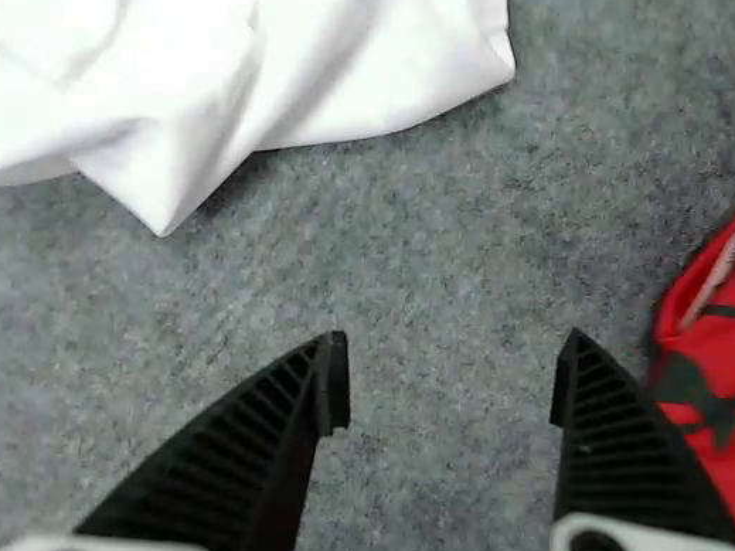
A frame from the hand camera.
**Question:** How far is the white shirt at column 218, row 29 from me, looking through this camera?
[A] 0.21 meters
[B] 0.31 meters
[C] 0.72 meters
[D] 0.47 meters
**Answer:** [A]

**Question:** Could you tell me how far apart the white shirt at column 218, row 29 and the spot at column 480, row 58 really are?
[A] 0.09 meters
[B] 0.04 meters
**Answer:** [A]

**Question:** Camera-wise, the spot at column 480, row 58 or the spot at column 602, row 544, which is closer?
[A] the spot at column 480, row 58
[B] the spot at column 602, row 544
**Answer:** [B]

